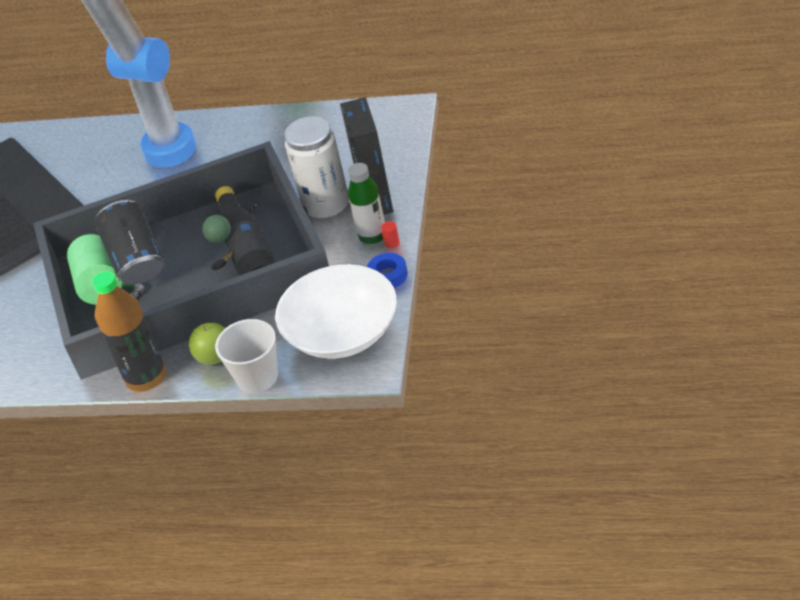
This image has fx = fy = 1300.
Length of the straight line joining the cylinder at (390, 234) and the bottle at (365, 204)? Use centimetres. Reply in plain English.
The straight-line distance between the cylinder at (390, 234) and the bottle at (365, 204) is 6 cm.

please estimate depth for the cylinder at (390, 234)
Use centimetres. Reply in plain English.
Seen from the camera, the cylinder at (390, 234) lies at a depth of 200 cm.

Is the separation between the bottle at (365, 204) and the camera under 100 cm? Yes or no?
No.

Point (123, 183) is how far from the bowl at (336, 311)? Use centimetres. Reply in plain English.
The estimated distance from point (123, 183) to the bowl at (336, 311) is 53 cm.

What's the distance between point (89, 598) and point (74, 311)? Use centimetres. Reply in plain English.
The straight-line distance between point (89, 598) and point (74, 311) is 65 cm.

Tell me the distance from the viewpoint to the bowl at (336, 311). Use centimetres. Reply in plain English.
Seen from the camera, the bowl at (336, 311) lies at a depth of 193 cm.

How much extra depth does point (682, 404) have over point (213, 170)? Use centimetres. Reply in plain English.
Point (682, 404) sits deeper in the scene than point (213, 170), by 39 cm.

